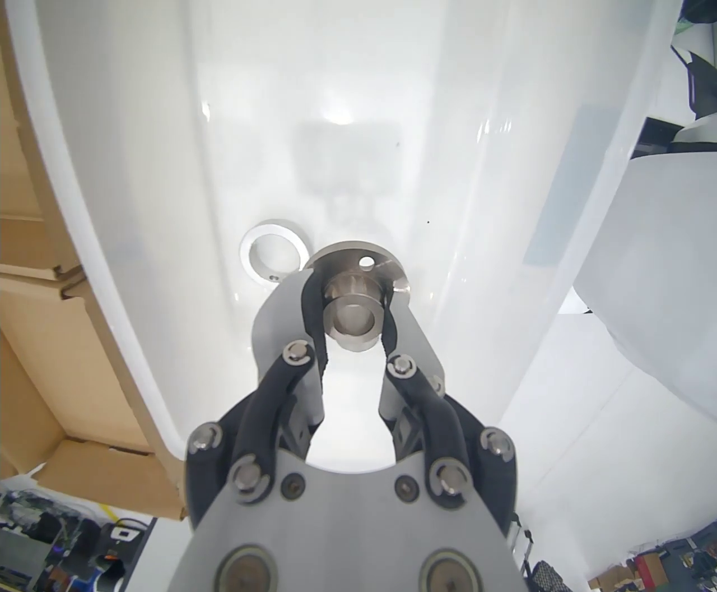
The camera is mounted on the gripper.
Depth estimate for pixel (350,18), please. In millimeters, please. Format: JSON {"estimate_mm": 133}
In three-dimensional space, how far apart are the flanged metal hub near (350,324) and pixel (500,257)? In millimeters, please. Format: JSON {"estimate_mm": 132}
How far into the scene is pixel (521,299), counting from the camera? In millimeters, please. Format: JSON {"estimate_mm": 174}
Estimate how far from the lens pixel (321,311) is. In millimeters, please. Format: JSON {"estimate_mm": 128}
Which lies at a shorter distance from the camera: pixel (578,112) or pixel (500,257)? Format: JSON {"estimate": "pixel (578,112)"}
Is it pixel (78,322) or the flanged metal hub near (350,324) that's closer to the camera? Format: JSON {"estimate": "flanged metal hub near (350,324)"}
